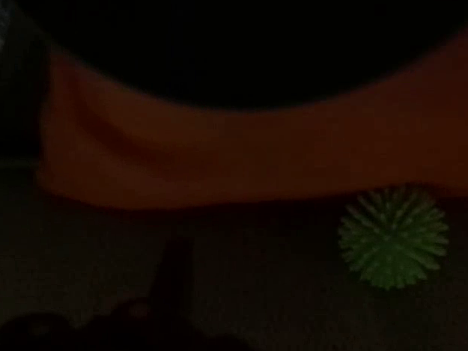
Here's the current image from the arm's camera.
Query: Verify: width of the green spiky ball > 0.66 inches?
Result: yes
Query: Which is nearer to us in this shot, the unclear large dark disc or the green spiky ball?
Result: the unclear large dark disc
